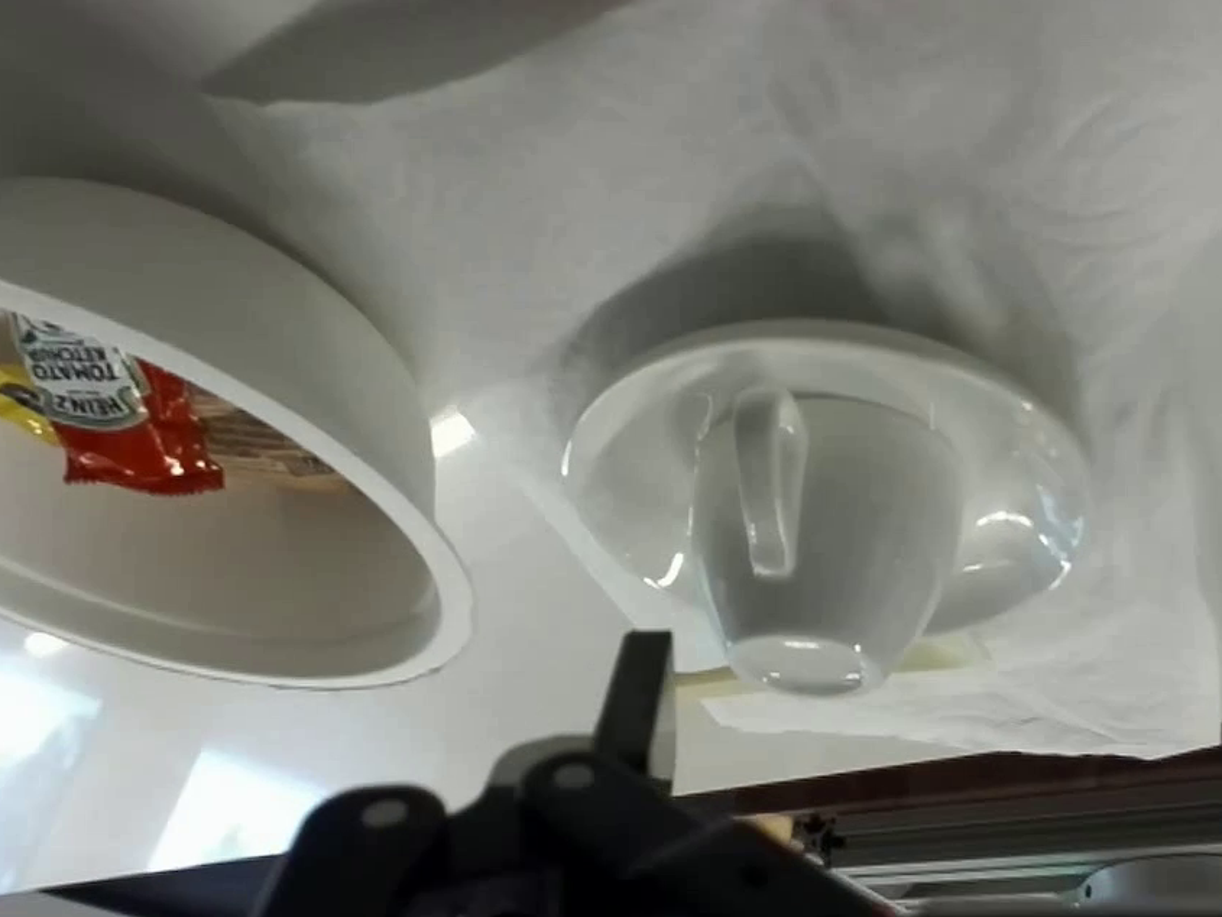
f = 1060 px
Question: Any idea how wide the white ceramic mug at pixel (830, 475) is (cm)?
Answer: About 5.8 centimeters.

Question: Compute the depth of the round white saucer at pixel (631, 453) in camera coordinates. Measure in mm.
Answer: About 234 millimeters.

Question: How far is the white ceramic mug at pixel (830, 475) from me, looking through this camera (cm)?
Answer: About 21.5 centimeters.

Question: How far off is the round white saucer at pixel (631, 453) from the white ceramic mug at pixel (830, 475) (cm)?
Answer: About 4.7 centimeters.

